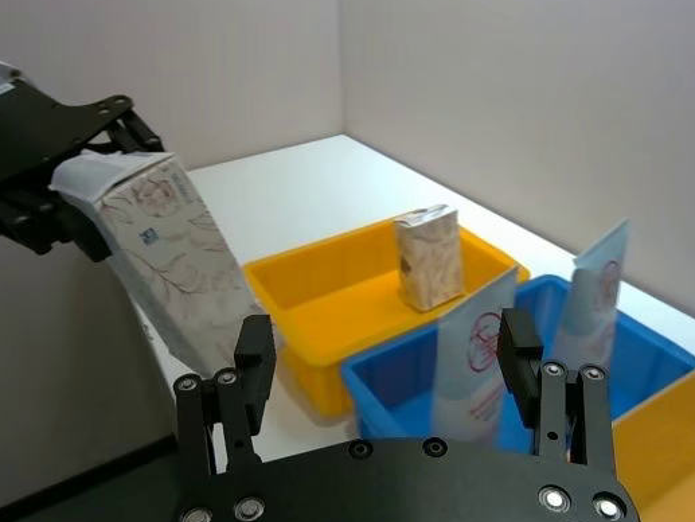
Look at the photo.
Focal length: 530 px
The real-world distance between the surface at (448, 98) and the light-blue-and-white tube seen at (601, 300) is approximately 477 mm.
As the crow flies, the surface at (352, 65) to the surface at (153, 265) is 839 mm.
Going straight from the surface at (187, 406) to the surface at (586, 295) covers 269 mm.
